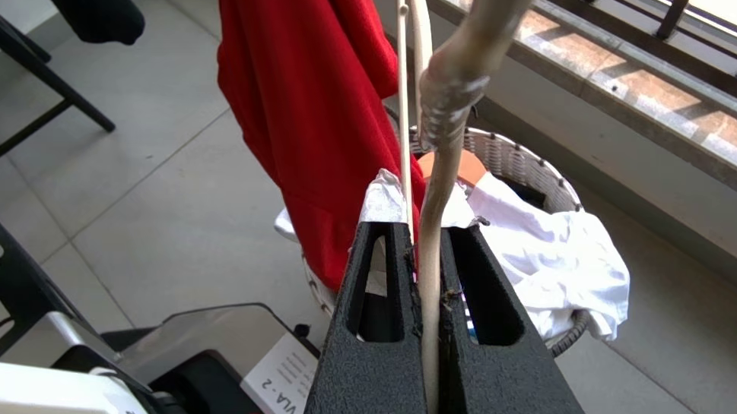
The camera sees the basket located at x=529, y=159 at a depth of 690 millimeters.
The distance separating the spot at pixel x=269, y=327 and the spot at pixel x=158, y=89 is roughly 876 millimeters.
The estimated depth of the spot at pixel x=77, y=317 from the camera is 566 millimeters.
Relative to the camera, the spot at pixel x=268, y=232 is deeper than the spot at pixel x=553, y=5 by 225 millimeters.
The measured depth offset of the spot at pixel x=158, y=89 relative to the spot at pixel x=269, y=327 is 596 millimeters.
